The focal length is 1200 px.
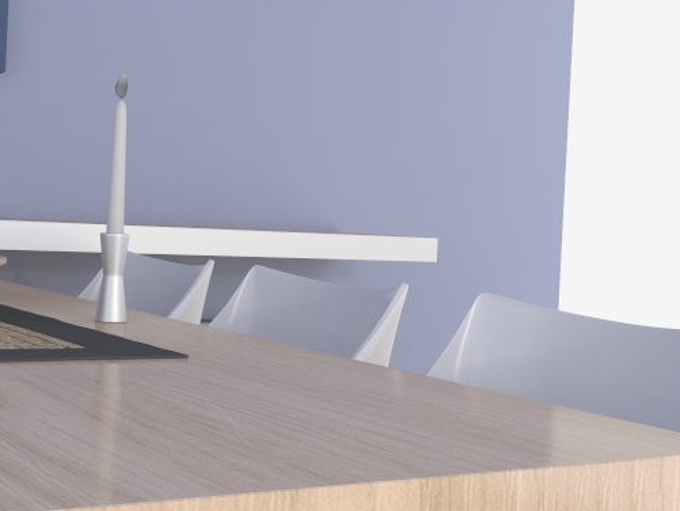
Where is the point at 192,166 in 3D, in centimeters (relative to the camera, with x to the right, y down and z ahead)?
(-40, -24, 325)

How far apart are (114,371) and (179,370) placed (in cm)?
7

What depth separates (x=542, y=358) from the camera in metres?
1.50

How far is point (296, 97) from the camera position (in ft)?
11.2

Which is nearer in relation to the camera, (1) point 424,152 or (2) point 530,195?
(1) point 424,152

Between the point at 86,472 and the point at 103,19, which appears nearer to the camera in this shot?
the point at 86,472

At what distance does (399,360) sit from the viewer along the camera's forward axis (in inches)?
145

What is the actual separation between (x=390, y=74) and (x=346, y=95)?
0.56ft

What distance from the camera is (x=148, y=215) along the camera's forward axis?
3183 mm

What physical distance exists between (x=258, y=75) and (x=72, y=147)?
0.59 m

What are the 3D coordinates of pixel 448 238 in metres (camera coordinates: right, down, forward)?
(0.34, -0.05, 3.75)

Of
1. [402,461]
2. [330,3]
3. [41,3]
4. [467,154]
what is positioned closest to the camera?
[402,461]

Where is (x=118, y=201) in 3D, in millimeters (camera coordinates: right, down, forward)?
(-308, -75, 1662)

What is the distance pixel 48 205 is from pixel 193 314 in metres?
1.01

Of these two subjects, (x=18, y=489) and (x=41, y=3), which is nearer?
(x=18, y=489)

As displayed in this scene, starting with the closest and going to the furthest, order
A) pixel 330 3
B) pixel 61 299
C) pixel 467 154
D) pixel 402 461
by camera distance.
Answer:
pixel 402 461, pixel 61 299, pixel 330 3, pixel 467 154

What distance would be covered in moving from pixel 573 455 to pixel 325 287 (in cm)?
112

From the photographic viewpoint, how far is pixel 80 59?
120 inches

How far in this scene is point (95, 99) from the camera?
121 inches

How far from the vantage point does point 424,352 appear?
372 cm

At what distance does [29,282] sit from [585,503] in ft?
7.79

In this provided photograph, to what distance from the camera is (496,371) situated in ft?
5.00

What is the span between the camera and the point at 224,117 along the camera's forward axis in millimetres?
3295
